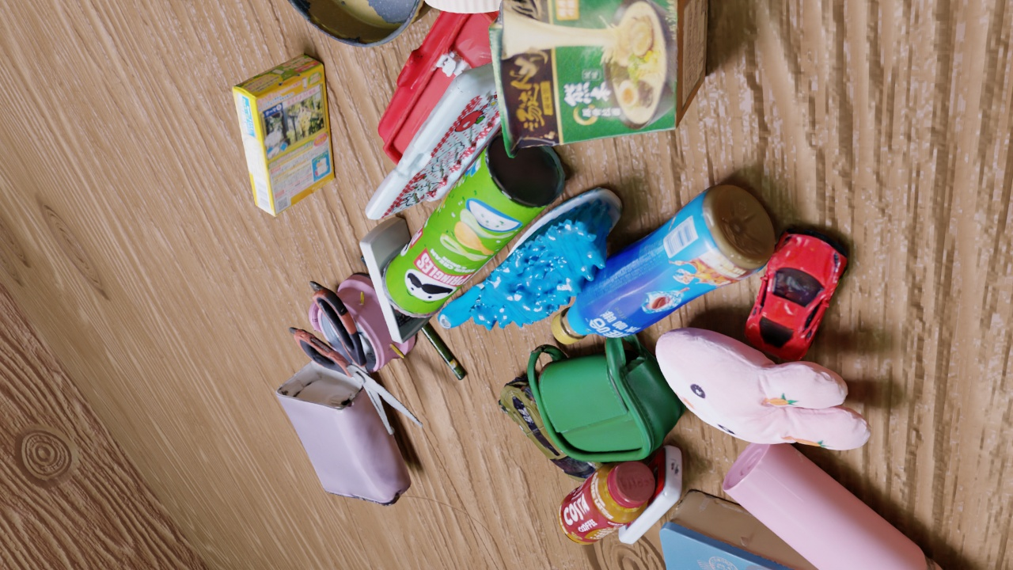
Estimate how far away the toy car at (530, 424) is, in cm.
77.2
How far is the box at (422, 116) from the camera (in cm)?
57.1
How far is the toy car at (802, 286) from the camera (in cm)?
50.7
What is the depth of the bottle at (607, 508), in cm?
72.3
